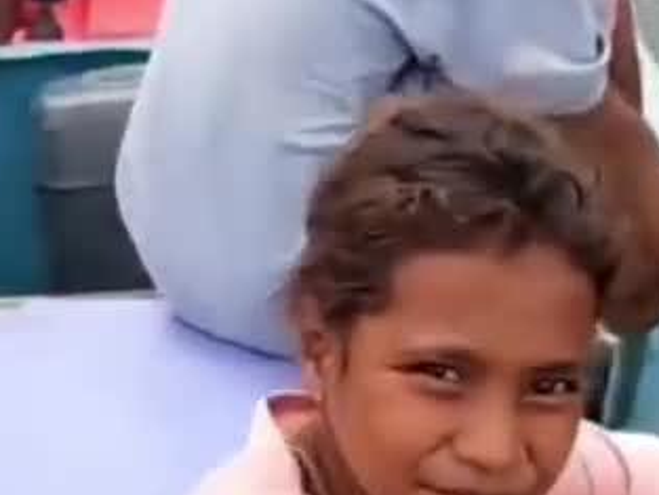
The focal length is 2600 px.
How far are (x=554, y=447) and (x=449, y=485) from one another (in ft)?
0.23

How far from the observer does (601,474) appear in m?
1.76

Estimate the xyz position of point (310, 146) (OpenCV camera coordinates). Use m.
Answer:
(-0.02, -0.08, 2.14)

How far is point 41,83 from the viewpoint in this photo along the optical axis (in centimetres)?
283

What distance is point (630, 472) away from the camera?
1.78 metres

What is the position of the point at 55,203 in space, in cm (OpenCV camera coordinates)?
(-29, -5, 279)

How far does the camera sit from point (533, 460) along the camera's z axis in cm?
152

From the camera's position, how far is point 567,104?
2188mm

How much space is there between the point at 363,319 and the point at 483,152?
0.12 metres

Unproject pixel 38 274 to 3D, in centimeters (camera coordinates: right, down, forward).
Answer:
(-33, 3, 299)

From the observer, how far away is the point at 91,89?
276 centimetres

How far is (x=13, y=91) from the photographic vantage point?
2826 mm

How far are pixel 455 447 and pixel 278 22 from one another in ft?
2.28

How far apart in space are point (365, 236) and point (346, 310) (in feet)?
0.16

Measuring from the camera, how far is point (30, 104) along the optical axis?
2.83 m

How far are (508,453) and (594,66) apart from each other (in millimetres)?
750

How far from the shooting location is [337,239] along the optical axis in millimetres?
1553

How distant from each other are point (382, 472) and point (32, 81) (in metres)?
1.39
